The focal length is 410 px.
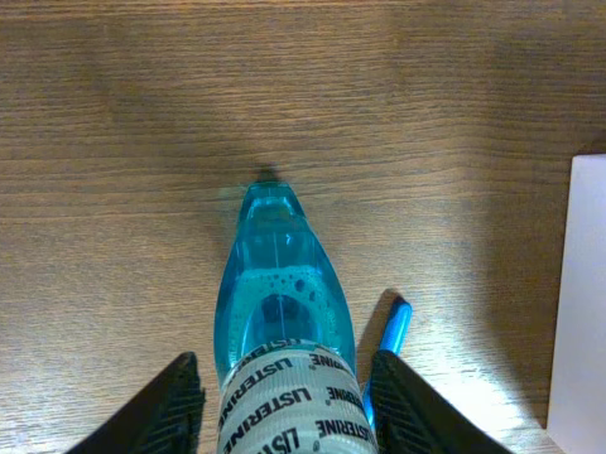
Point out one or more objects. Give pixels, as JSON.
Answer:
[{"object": "bottle", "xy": [274, 296]}]

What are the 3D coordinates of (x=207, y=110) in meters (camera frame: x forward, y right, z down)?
(0.222, -0.052, -0.064)

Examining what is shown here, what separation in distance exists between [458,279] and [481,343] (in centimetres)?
4.8

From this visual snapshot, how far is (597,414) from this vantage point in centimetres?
23.7

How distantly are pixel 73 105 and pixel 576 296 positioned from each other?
307mm

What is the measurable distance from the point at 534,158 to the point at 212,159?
18.7 cm

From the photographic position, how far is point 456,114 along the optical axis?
9.22 inches

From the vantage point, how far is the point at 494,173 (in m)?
0.243

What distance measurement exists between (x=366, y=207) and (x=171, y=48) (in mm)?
138

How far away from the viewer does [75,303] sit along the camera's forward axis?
0.769 ft

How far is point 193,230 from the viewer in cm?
23.3

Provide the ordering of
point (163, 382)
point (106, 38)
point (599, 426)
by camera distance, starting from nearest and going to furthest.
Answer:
point (163, 382) → point (106, 38) → point (599, 426)

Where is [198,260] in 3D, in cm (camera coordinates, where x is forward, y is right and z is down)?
(23.7, -6.1, 2.0)

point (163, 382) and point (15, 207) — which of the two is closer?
point (163, 382)

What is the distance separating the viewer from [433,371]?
10.48 inches

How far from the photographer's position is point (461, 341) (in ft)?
0.864

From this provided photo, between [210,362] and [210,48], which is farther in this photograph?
[210,362]

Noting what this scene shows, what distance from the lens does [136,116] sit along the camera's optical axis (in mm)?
218
